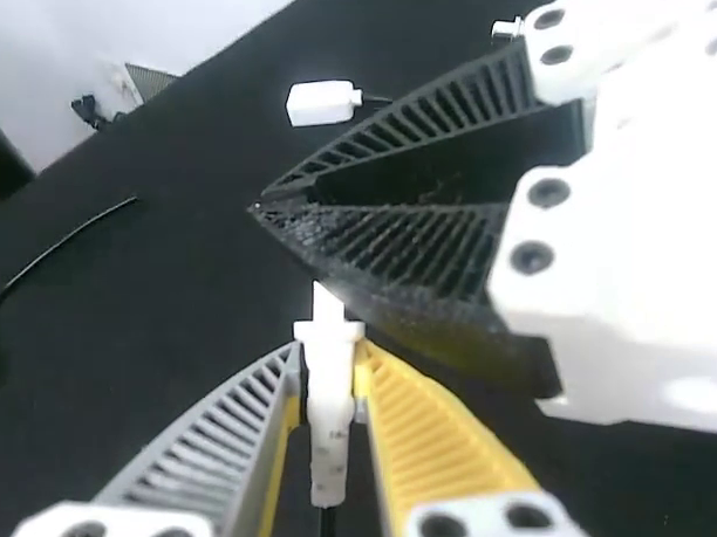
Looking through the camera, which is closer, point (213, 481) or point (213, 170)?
point (213, 481)

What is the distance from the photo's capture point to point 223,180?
0.421 meters

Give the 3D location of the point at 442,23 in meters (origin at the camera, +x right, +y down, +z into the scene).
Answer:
(0.084, -0.246, 0.535)

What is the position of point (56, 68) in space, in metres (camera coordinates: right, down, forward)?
(-0.827, -0.549, 1.434)

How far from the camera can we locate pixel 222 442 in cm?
9.1

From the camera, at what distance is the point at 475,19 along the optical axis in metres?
0.529

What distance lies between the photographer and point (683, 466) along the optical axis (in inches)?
9.11

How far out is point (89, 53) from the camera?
4.369ft

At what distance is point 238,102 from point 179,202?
0.463 feet

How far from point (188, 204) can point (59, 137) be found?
55.30 inches

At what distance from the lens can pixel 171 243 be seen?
14.95 inches

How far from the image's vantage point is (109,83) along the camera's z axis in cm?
139.4

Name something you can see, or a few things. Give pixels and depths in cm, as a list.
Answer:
- slim white plug (328, 413): 12.0 cm

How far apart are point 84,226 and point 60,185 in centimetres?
7.5

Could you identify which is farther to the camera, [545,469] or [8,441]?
[8,441]

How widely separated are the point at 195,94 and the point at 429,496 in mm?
519

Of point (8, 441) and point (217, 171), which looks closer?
point (8, 441)

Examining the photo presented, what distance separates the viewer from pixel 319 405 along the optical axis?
0.120 meters
